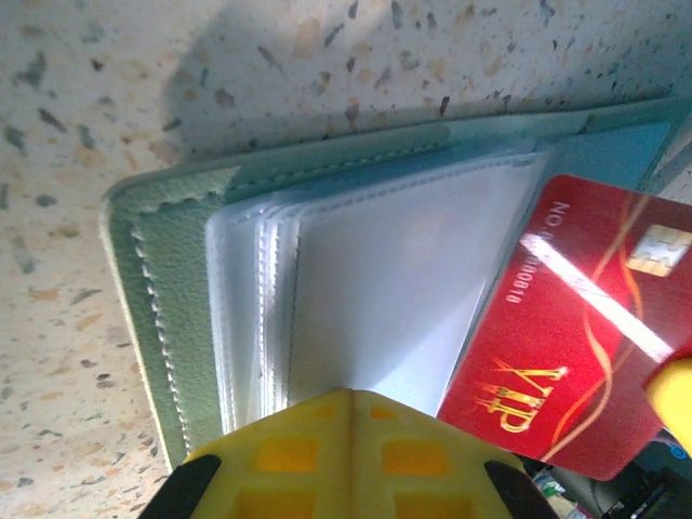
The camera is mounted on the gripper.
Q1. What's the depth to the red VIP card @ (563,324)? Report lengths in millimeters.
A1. 104 millimeters

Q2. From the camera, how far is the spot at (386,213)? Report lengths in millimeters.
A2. 71 millimeters

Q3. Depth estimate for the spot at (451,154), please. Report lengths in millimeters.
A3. 80 millimeters

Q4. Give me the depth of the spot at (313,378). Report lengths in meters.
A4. 0.084 meters

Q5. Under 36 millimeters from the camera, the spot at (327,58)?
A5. no

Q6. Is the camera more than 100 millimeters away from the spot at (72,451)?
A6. no

